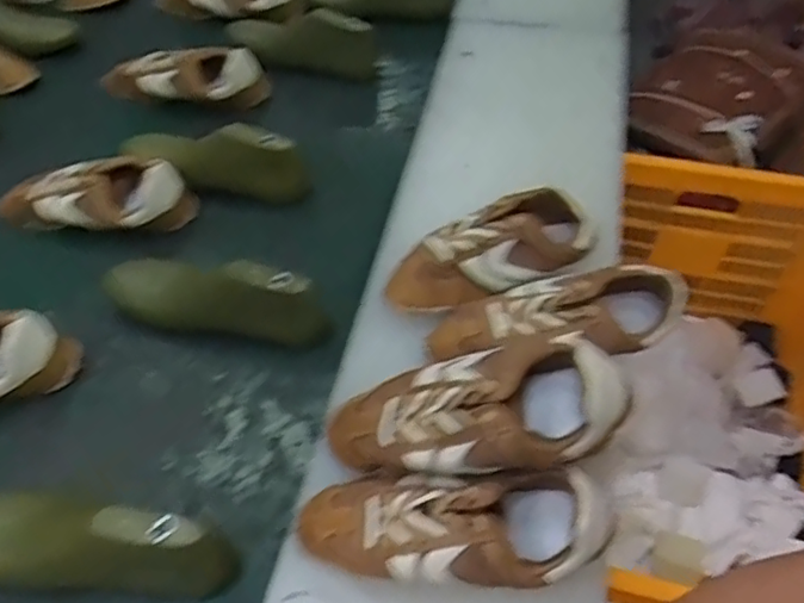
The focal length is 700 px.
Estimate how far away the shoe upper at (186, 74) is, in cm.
96.8
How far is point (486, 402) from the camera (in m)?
0.484
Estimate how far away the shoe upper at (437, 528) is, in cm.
51.1
